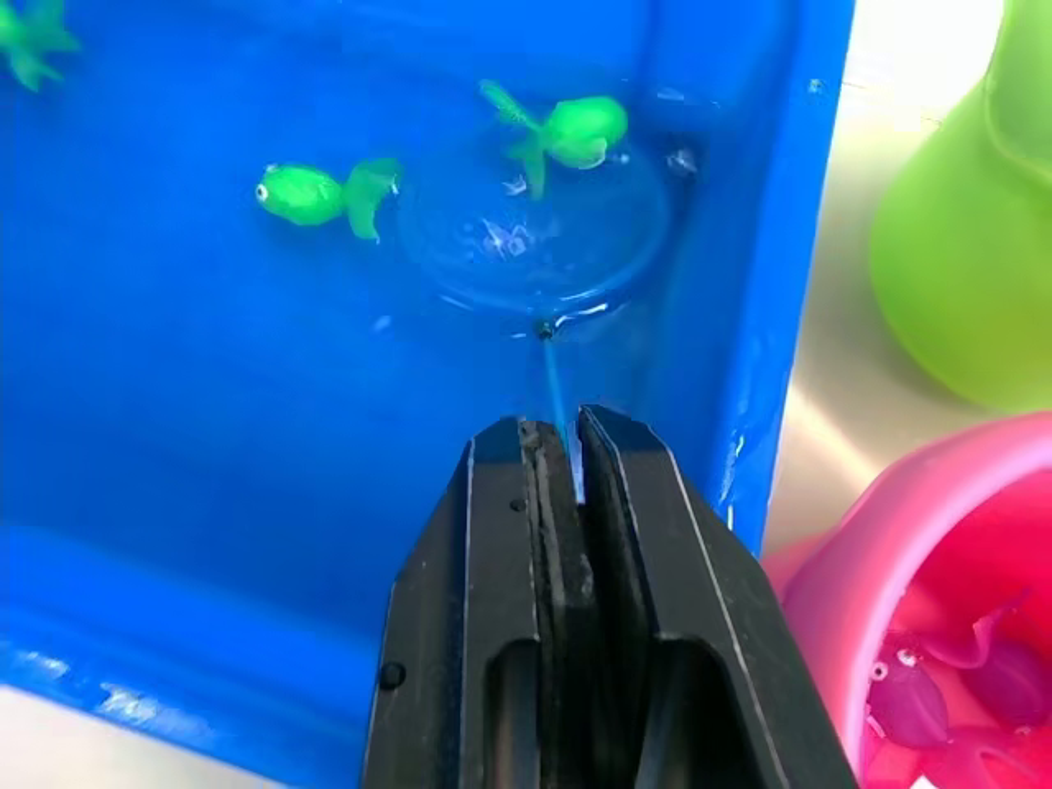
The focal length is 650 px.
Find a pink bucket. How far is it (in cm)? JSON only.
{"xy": [875, 566], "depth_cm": 9.4}
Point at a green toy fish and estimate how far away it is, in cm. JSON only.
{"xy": [304, 196], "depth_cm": 16.8}
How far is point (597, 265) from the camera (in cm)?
17.3
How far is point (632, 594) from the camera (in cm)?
6.0
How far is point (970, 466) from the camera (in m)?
0.099
